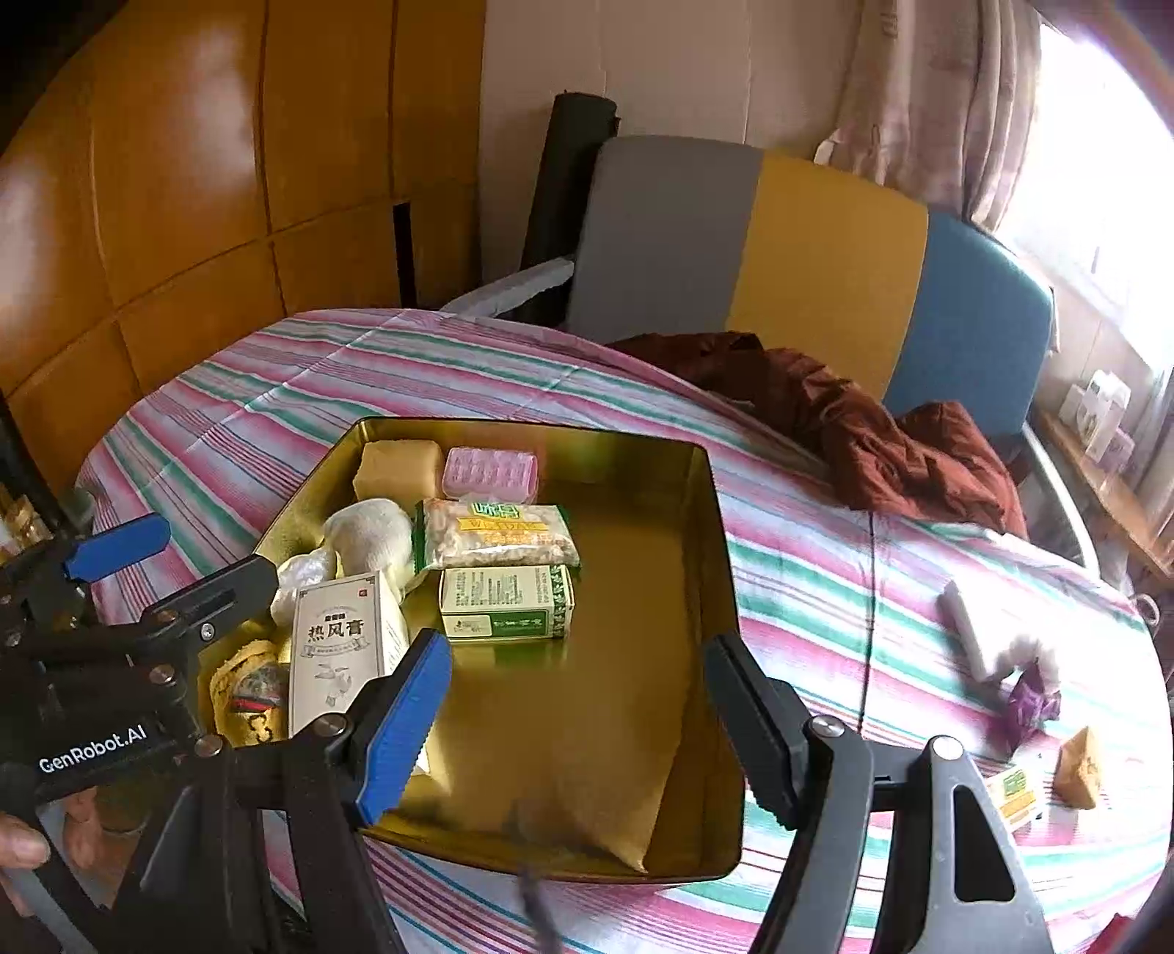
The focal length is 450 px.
Find a green-and-white box. Give the pixel, then the depth in millimetres.
Answer: [507, 602], 229 mm
Could you estimate how far the pink blister pack is from the camera? Use millimetres. No need to be exact.
Answer: The distance between the camera and the pink blister pack comes out to 310 mm.
Give a pixel on a brown garment, and its distance along the optical axis in millimetres.
Answer: [866, 433], 339 mm
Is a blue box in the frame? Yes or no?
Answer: No.
